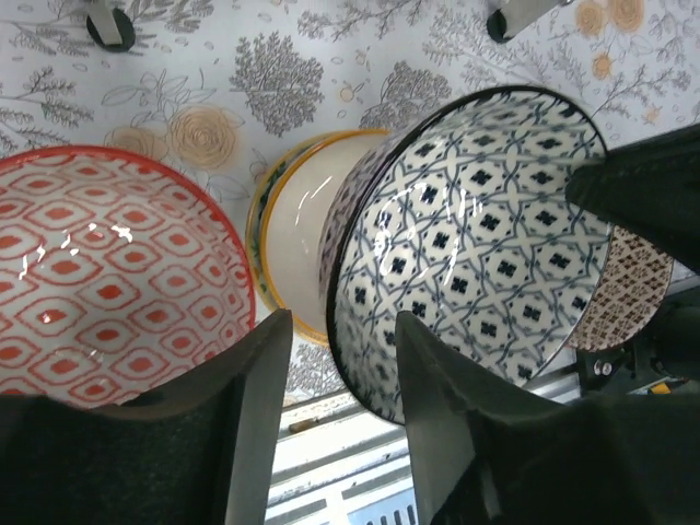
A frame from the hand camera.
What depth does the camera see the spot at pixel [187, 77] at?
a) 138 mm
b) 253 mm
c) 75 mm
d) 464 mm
b

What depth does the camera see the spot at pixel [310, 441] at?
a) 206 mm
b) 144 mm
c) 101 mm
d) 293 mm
d

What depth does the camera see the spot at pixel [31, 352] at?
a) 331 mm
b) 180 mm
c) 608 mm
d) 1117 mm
b

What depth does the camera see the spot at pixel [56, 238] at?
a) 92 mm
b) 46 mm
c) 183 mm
c

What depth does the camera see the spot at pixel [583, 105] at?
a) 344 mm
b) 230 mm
a

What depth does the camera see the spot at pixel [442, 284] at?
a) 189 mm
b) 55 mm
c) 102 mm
a

